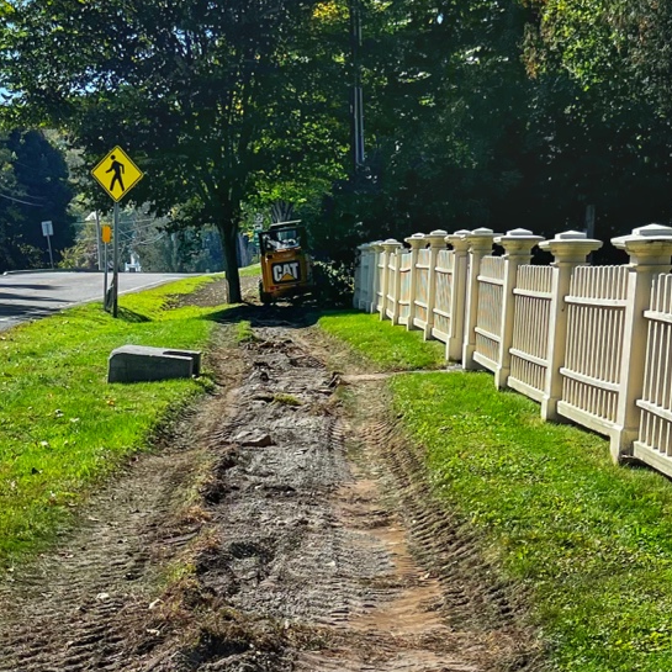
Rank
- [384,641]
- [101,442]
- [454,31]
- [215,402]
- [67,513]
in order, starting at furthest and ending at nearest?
[454,31] > [215,402] > [101,442] > [67,513] > [384,641]

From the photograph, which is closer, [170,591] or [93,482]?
[170,591]

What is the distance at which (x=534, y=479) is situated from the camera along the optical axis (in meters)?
7.01

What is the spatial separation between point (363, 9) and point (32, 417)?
2201 centimetres

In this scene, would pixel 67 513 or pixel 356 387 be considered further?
pixel 356 387

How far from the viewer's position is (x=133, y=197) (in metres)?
27.5

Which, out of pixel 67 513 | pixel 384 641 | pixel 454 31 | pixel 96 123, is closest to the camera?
pixel 384 641

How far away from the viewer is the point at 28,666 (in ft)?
14.7

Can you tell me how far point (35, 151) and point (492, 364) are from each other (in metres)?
68.4

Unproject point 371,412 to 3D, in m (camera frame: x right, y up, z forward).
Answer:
(0.38, -0.81, 10.86)

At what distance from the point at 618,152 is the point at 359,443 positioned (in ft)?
81.9

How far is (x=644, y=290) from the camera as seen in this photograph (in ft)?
23.1

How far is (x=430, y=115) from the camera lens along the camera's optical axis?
3185 cm

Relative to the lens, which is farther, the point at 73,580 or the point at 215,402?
the point at 215,402

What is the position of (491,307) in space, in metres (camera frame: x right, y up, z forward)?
(1.77, 0.33, 11.48)

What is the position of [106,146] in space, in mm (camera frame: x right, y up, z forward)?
(-5786, 4804, 25574)

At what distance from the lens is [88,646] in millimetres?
4700

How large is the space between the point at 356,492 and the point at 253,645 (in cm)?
329

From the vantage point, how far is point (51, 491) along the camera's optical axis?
23.4ft

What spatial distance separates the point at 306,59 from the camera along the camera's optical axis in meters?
27.9

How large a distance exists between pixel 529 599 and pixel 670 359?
2.29 metres

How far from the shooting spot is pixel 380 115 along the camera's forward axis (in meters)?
31.2

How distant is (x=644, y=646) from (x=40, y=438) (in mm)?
6014
